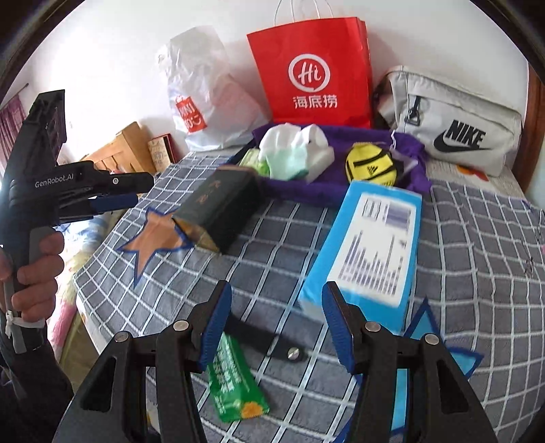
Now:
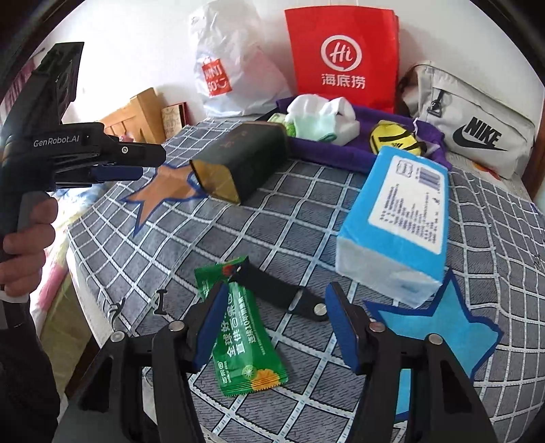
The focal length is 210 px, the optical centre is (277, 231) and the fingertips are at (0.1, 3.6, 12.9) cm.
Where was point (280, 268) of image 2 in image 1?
[259, 317]
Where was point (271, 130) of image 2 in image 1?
[243, 176]
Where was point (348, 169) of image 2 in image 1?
[322, 205]
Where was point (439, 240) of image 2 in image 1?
[400, 290]
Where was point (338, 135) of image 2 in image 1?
[310, 169]
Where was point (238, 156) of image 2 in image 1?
[213, 212]
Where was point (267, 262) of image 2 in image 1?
[248, 312]
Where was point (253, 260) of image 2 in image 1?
[235, 310]
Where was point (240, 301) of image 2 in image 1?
[227, 348]
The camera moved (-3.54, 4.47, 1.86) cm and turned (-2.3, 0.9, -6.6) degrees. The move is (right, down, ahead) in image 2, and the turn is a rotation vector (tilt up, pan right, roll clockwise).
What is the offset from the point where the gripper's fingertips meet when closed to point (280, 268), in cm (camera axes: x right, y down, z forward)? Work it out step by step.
Match in image 1: (259, 317)
Lens distortion: too large to triangulate
Depth by eye ~ 19.6 cm
Right of the camera = (x - centre x) * depth / focal length = (280 - 277) * 19.6 / 210 = 0.3 cm
Down from the camera = (y - centre y) * depth / focal length = (268 - 231) * 19.6 / 210 = 3.5 cm
From the fingertips = (right, down, depth) - fingertips = (0.3, 3.5, 19.6) - (0.1, 3.6, 12.9) = (0.2, -0.1, 6.7) cm
Between the fingers? no
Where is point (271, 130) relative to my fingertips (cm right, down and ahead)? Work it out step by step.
Match in image 1: (243, 176)
Lens distortion: too large to triangulate
Depth by eye ~ 26.0 cm
Right of the camera ~ -0.7 cm
Down from the camera ~ -13.7 cm
From the fingertips = (right, down, depth) - fingertips = (-0.7, -13.7, 26.0) - (0.1, 3.6, 12.9) = (-0.8, -17.3, 13.1) cm
Between the fingers? no
